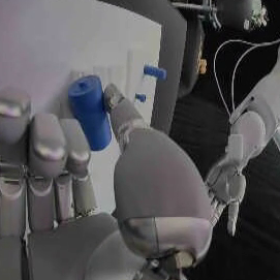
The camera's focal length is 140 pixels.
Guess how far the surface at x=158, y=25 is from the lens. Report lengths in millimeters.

298 millimeters

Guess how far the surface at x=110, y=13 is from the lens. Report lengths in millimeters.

153 millimeters

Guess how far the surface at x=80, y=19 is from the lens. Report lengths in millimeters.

115 millimeters

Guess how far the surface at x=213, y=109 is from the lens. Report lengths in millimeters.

2660 millimeters

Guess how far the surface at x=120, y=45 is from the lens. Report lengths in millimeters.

188 millimeters

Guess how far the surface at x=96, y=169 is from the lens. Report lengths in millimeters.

219 millimeters

